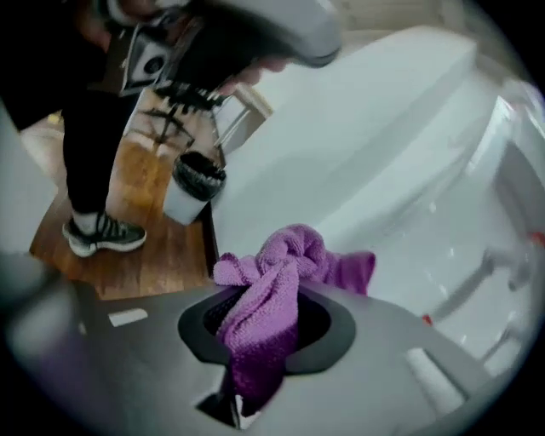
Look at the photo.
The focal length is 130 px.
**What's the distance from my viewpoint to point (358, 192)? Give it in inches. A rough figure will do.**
approx. 17 in

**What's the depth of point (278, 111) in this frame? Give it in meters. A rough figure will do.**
approx. 0.56 m

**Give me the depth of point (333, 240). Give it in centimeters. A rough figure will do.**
approx. 45 cm

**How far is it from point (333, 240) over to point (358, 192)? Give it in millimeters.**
approx. 211 mm

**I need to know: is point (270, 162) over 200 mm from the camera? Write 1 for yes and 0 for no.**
1

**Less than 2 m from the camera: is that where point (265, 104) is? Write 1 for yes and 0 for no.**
1

